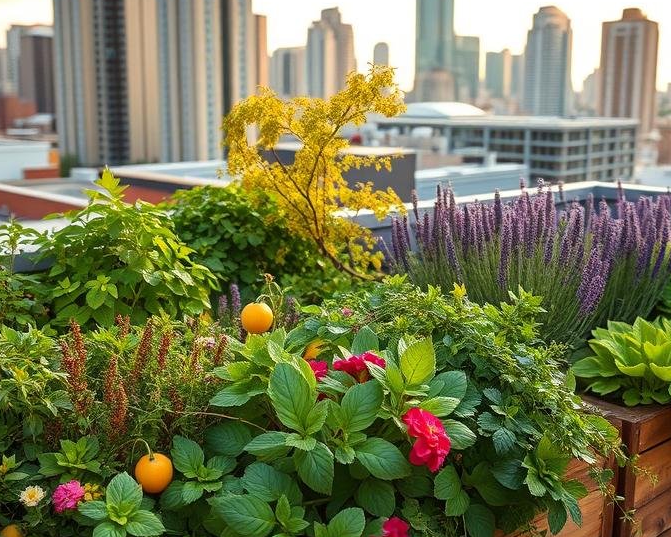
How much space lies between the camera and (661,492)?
197 centimetres

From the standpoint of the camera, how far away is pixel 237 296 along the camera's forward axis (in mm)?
2351

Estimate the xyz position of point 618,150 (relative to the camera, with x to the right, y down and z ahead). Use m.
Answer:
(23.91, -9.97, 65.47)

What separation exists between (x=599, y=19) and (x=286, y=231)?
195 feet

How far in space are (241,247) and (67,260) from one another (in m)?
0.64

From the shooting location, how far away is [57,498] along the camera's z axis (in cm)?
126

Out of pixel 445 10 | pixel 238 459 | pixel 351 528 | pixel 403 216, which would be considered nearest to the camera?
pixel 351 528

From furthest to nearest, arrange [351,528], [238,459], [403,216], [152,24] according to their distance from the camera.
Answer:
[152,24] → [403,216] → [238,459] → [351,528]

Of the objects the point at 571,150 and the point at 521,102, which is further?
the point at 521,102

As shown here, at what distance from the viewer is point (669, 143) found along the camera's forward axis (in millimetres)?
63240

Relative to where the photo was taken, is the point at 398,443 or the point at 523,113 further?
the point at 523,113

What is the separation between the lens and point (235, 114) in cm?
283

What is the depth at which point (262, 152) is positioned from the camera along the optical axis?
10.5 feet

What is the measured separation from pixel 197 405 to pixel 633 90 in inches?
2602

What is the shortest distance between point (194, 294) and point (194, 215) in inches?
22.0

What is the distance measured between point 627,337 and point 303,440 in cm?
117

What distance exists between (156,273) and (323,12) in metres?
53.1

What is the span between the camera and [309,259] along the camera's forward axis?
117 inches

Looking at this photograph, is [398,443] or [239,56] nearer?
[398,443]

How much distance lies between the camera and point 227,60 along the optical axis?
216 feet

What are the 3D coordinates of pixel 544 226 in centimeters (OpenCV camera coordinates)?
(68, -14, 253)

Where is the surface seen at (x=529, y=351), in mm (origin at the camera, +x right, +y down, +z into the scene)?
(403, 172, 1627)

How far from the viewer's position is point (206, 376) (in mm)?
1597
